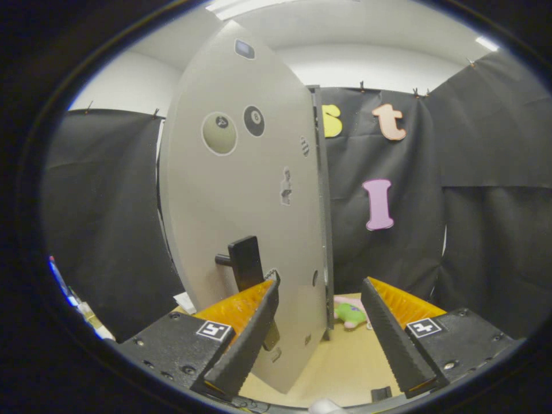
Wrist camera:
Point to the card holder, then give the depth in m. I can't spot any card holder.
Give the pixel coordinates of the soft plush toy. (x=350, y=313)
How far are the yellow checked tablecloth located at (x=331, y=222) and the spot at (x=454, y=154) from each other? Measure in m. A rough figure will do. I can't find the yellow checked tablecloth in this picture.
